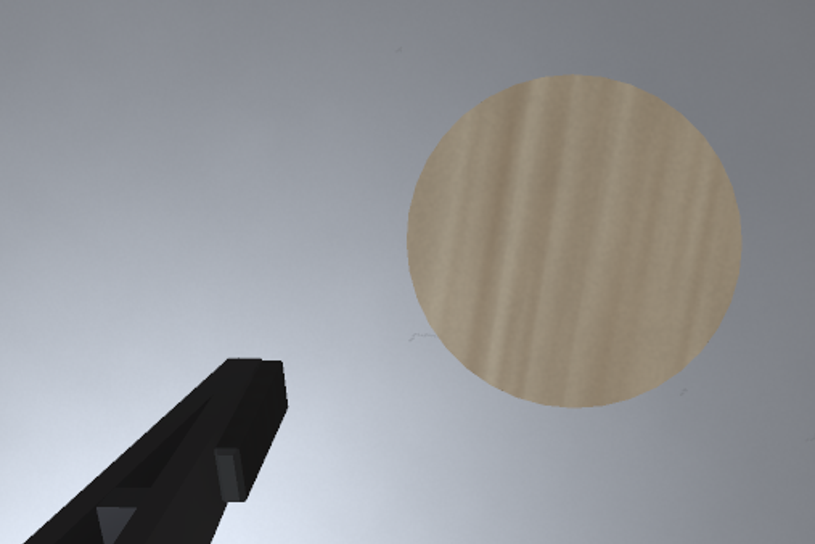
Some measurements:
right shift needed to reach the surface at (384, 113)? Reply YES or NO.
NO.
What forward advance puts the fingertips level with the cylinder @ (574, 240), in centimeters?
~3.6 centimeters.
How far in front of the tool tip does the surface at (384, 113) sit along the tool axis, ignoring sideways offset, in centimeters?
~12.2 centimeters.
